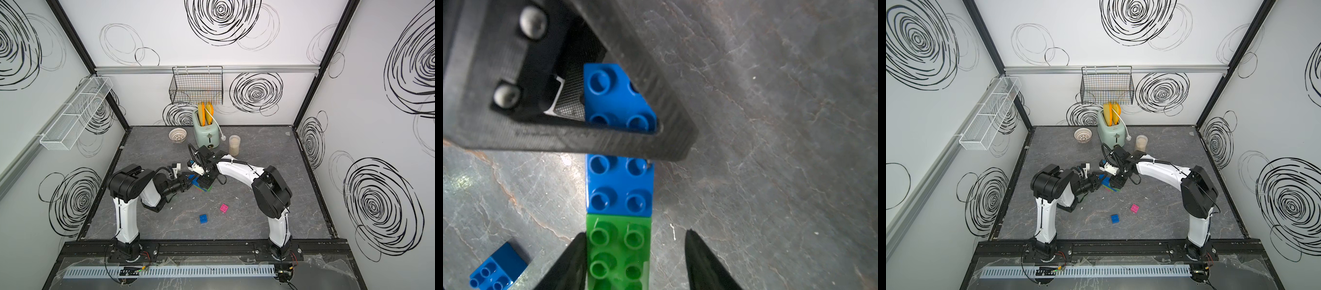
(1) The unfinished heart at column 619, row 185 sideways from the fingers: how far?
Solution: Left: 0.9 cm.
(2) please estimate depth for the unfinished heart at column 619, row 185
Solution: 8.1 cm.
(3) up or down in the cam view to aim at the unfinished heart at column 619, row 185
Solution: Up.
